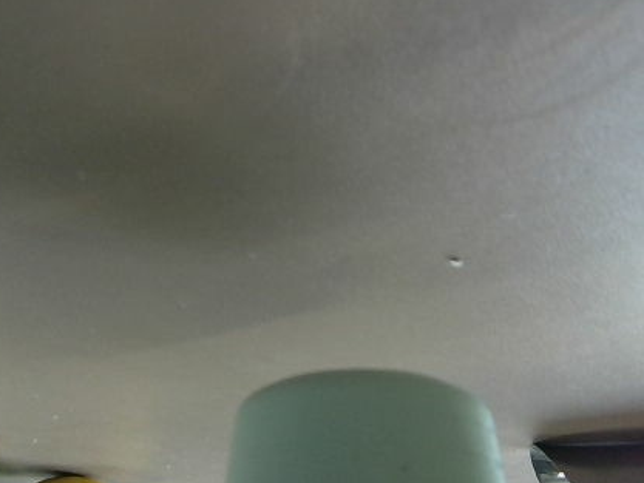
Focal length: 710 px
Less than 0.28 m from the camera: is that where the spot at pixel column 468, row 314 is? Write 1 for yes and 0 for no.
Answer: 1
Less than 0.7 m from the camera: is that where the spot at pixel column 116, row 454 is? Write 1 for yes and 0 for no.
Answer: 1
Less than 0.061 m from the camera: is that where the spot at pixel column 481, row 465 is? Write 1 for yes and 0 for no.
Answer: 0
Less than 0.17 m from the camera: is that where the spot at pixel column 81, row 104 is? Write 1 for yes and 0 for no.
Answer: 1
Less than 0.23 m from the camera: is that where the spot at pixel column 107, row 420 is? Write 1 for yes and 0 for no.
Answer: 0
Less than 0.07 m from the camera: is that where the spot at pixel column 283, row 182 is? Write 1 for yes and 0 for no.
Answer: 0
